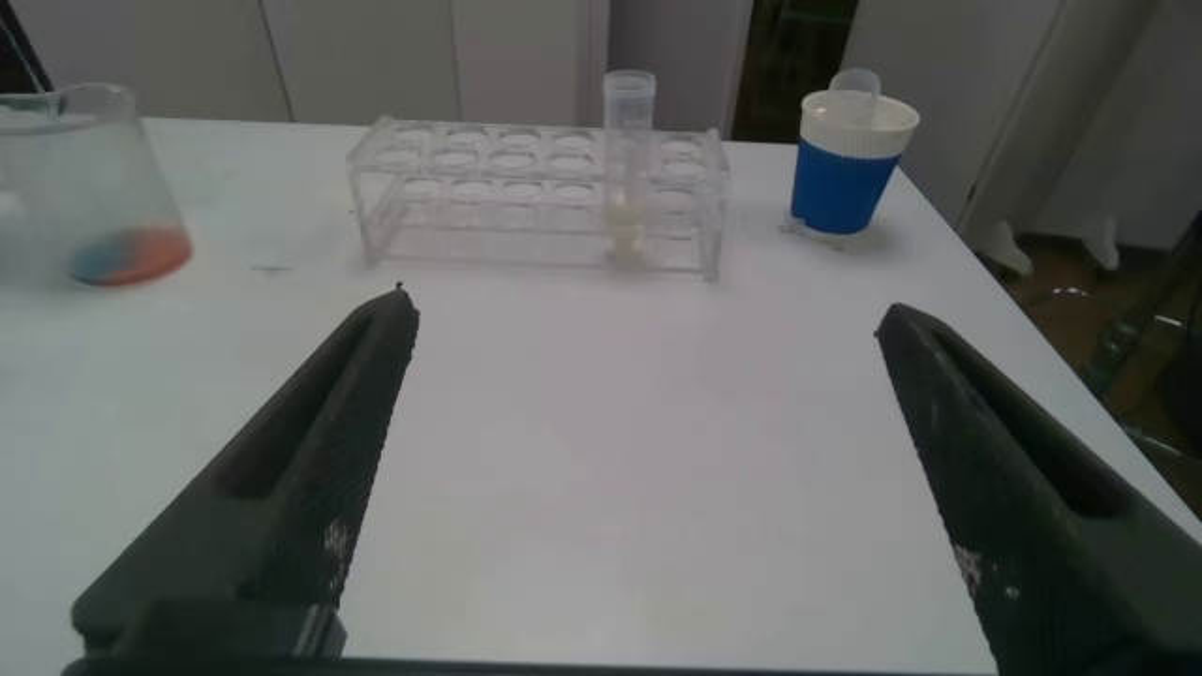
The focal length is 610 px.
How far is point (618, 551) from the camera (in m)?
0.26
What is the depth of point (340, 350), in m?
0.10
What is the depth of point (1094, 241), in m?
1.78
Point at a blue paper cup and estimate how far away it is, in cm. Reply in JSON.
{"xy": [849, 149], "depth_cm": 40.7}
